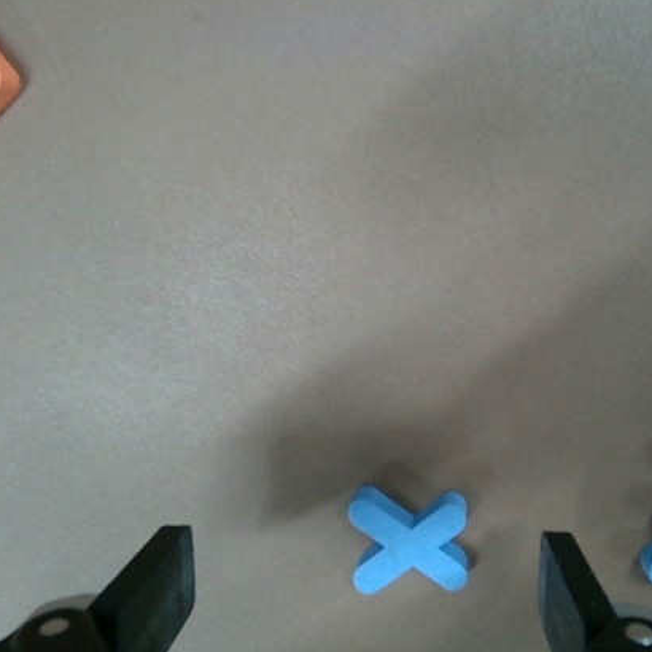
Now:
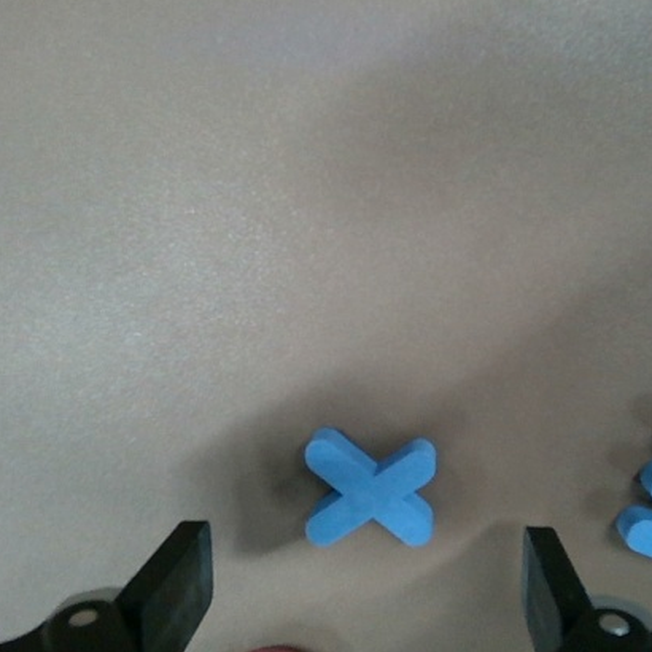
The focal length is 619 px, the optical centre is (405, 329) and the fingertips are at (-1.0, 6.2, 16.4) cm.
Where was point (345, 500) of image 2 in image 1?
[387, 551]
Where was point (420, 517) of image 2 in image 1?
[456, 564]
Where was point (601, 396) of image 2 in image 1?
[615, 443]
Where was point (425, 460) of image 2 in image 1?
[457, 511]
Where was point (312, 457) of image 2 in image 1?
[354, 514]
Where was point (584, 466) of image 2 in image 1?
[605, 507]
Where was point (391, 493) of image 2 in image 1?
[428, 543]
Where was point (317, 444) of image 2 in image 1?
[358, 503]
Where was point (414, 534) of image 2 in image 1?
[452, 579]
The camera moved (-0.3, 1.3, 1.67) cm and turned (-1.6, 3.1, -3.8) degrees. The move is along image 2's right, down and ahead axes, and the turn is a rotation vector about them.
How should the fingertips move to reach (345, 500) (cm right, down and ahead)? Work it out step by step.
In image 1: (387, 551)
Lens distortion: small
Corrected for the turn = (387, 551) rotated by (1.6, -3.1, 3.8) degrees = (340, 530)
Disparity in y = 530 - 500 = 30 px
Pixels from centre = 530 - 329 = 201 px
Depth = (focal length × move down - pixels from centre × move ahead) / disparity = (619 × 1.3 - 201 × 1.67) / 30 = (804.7 - 335.67) / 30 = 469.03 / 30 = 15.6 cm
Right of the camera = (x - centre x) × depth / focal length = (345 - 405) × 15.6 / 619 = -1.5 cm
Down from the camera = (y - centre y) × depth / focal length = (500 - 329) × 15.6 / 619 = 4.3 cm
From the fingertips = (right, down, depth) - fingertips = (-1.5, 4.3, 15.6) - (-1.0, 6.2, 16.4) = (-0.5, -1.9, -0.8) cm
Between the fingers? no
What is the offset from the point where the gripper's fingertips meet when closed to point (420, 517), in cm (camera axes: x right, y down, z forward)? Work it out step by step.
In image 1: (456, 564)
Lens distortion: small
Corrected for the turn = (456, 564) rotated by (1.6, -3.1, 3.8) degrees = (407, 546)
Disparity in y = 546 - 517 = 29 px
Pixels from centre = 546 - 329 = 217 px
Depth = (focal length × move down - pixels from centre × move ahead) / disparity = (619 × 1.3 - 217 × 1.67) / 29 = (804.7 - 362.39) / 29 = 442.31 / 29 = 15.3 cm
Right of the camera = (x - centre x) × depth / focal length = (420 - 405) × 15.3 / 619 = 0.4 cm
Down from the camera = (y - centre y) × depth / focal length = (517 - 329) × 15.3 / 619 = 4.6 cm
From the fingertips = (right, down, depth) - fingertips = (0.4, 4.6, 15.3) - (-1.0, 6.2, 16.4) = (1.4, -1.6, -1.1) cm
Between the fingers? maybe
